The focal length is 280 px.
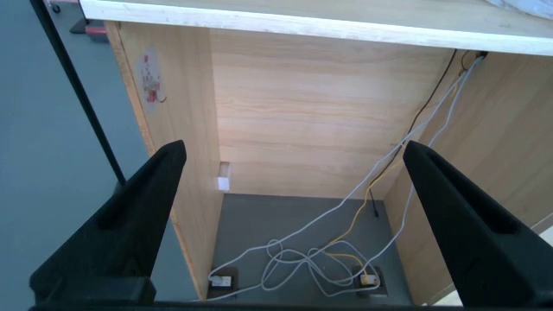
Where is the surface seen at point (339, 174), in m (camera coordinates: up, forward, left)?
(-0.067, 1.273, -0.276)

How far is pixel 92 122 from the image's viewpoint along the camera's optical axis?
2.900 ft

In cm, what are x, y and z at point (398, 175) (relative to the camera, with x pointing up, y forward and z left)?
(-7.0, 125.6, -53.2)

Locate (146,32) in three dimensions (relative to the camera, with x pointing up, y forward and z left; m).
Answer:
(0.169, 0.382, 0.172)

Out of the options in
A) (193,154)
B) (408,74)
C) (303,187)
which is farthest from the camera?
(303,187)

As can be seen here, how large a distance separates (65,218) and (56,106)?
753mm

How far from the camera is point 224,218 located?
127.2 cm

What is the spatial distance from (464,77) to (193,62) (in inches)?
31.30

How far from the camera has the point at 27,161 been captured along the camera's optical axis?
139.0cm

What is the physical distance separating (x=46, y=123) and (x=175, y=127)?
1.44 m

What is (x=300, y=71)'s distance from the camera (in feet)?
3.00

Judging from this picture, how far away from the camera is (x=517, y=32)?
0.30 m

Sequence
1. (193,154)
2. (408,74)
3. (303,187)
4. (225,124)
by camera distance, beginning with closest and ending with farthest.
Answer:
(193,154), (408,74), (225,124), (303,187)

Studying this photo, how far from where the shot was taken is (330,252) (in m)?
1.21

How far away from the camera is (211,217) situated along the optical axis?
1052 millimetres

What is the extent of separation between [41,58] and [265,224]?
70.53 inches

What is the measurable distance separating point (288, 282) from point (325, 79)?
775 millimetres

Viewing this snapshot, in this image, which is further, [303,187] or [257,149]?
[303,187]

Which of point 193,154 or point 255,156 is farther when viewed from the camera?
point 255,156

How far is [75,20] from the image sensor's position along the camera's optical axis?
1.96 metres

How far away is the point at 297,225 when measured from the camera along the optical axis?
1.28 m

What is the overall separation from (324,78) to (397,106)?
29.0 centimetres

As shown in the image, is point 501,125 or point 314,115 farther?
point 314,115
